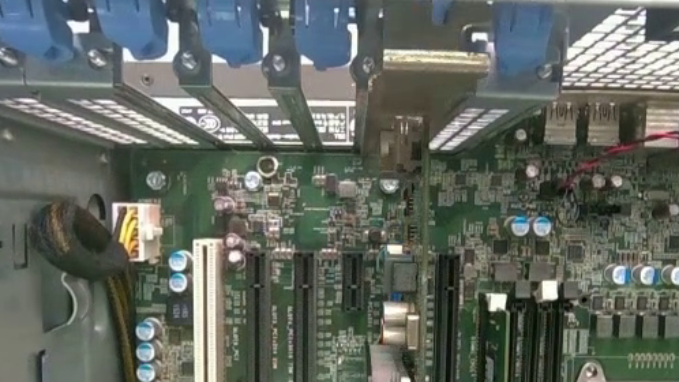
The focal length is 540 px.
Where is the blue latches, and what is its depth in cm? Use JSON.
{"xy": [218, 21], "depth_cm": 10.8}
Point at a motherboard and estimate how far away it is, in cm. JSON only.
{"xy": [341, 206], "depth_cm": 23.3}
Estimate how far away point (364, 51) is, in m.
0.120
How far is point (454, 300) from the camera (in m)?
0.234
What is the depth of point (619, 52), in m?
0.152
